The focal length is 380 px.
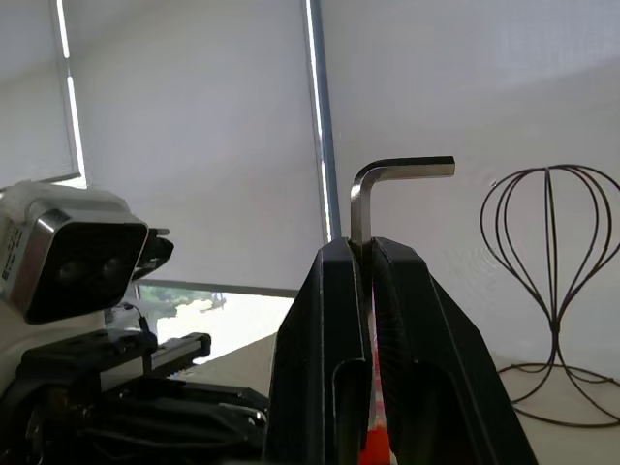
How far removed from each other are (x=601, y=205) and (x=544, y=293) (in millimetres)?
132

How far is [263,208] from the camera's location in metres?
0.91

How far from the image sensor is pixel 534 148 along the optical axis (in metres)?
0.53

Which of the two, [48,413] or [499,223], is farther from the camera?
[499,223]

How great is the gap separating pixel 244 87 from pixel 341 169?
310 millimetres

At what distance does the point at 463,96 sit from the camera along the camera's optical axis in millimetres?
605

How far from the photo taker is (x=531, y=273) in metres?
0.53

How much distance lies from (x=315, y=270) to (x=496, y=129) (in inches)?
23.24

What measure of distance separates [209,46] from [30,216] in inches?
36.02

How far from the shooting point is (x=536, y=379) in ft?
1.60

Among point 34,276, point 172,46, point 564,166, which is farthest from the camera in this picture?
point 172,46

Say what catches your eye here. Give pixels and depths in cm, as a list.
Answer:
- loose hex key (367,205): 9.7 cm

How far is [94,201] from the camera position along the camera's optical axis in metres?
0.14

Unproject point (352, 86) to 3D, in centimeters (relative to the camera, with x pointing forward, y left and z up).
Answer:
(75.1, -9.2, 28.5)

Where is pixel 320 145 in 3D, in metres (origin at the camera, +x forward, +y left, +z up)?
(0.817, -0.032, 0.183)

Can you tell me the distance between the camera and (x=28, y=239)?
12.2cm

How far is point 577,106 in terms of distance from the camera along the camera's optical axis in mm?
498

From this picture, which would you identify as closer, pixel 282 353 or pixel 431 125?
pixel 282 353
